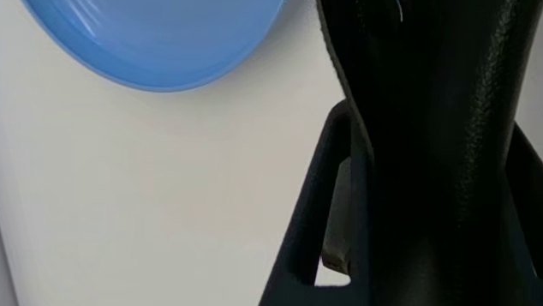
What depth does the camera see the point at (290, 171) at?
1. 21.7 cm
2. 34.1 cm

2

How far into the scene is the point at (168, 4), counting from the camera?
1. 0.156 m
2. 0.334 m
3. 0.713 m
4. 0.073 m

2

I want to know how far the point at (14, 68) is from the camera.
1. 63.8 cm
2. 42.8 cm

2

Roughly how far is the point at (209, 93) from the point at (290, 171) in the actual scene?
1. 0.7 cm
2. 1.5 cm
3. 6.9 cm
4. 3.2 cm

3

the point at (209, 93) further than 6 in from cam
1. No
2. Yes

2

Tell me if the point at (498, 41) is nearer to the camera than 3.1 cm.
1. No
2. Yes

1

